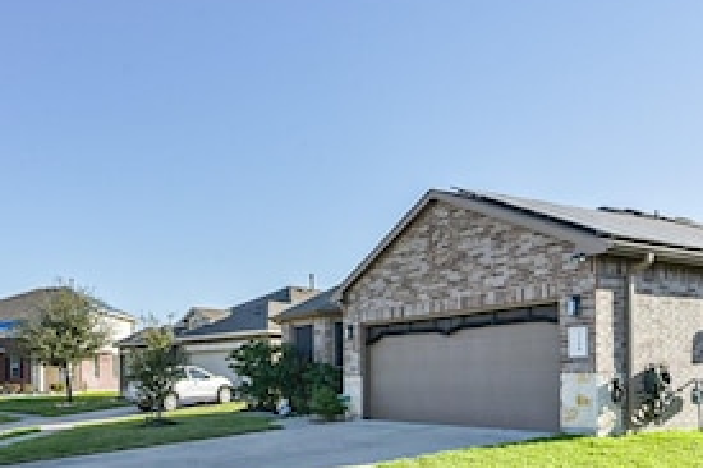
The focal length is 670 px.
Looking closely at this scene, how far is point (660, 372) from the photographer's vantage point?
12.8 m

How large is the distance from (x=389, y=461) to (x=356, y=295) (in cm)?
714

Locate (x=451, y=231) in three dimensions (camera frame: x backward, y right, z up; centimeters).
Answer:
(-1482, 186, -9)

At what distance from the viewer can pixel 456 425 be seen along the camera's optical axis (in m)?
14.1

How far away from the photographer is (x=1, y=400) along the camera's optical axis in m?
30.3

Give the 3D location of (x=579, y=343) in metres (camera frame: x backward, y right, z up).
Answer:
(-12.20, 3.59, -1.95)

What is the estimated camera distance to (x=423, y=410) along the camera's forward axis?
14.8 meters

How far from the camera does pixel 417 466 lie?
919cm

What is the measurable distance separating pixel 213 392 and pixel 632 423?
49.8ft

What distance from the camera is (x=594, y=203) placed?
2033 centimetres

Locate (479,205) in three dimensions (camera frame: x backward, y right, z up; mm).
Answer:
(-14269, 2279, 396)

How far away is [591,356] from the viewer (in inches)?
473

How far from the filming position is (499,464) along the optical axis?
30.7 ft

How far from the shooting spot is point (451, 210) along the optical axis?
14.9 meters
